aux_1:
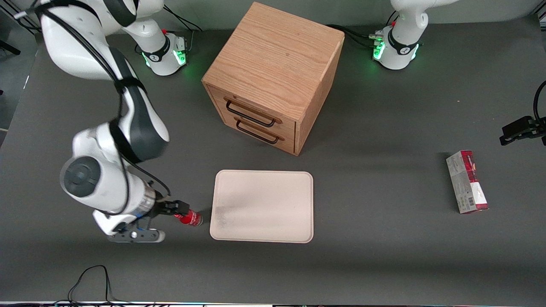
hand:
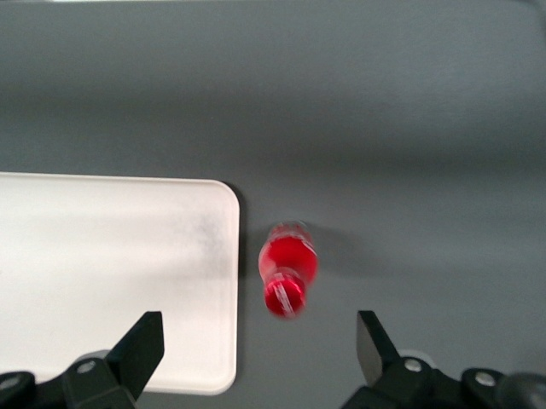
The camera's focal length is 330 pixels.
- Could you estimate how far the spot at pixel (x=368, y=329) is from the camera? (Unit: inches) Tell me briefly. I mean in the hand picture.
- Close to 4.7 in.
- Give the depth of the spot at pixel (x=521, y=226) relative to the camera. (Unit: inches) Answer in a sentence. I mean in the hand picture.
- Its depth is about 14.5 in.
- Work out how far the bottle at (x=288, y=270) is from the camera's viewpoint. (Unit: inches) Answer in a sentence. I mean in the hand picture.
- That's 9.2 in.
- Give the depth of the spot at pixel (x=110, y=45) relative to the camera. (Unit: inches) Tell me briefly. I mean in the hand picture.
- Around 14.4 in.
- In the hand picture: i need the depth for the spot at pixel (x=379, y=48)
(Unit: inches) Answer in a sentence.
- Its depth is about 14.1 in.
